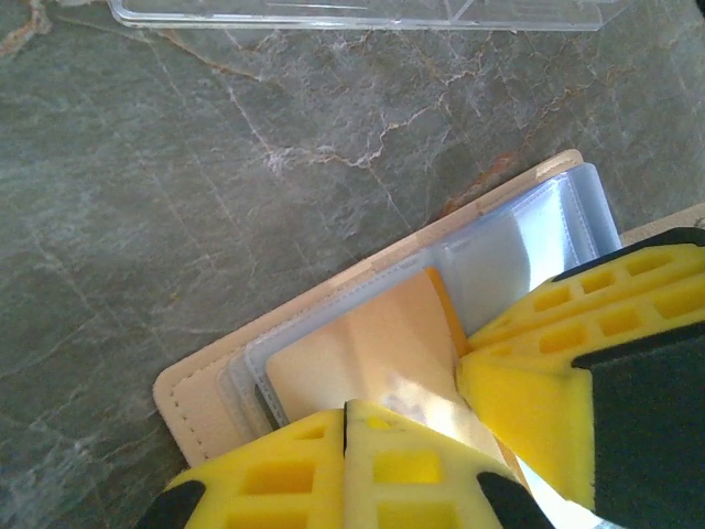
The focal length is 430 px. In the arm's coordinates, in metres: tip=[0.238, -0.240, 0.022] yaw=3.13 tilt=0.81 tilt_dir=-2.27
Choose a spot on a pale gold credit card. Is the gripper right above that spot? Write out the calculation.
Pale gold credit card: at (364, 353)
Spot straight below the gripper: (325, 416)
Gap right in the image ≈ 0.009 m
Gap up in the image ≈ 0.015 m
Image right, in the arm's axes = (cos(yaw), sin(yaw)) = (cos(3.13), sin(3.13)) = (-1.000, 0.012)
Image up, in the arm's axes = (-sin(yaw), cos(yaw)) = (-0.012, -1.000)
Move = gap right * image right + gap up * image up = 0.009 * (-1.000, 0.012) + 0.015 * (-0.012, -1.000) = (-0.009, -0.015) m
Goal = tip + move = (0.238, -0.240) + (-0.009, -0.015) = (0.229, -0.255) m
Length of the move = sqrt((-0.009)^2 + (-0.015)^2) = 0.017 m
Lined up (within 0.02 m)? 0.017 < 0.02, so yes
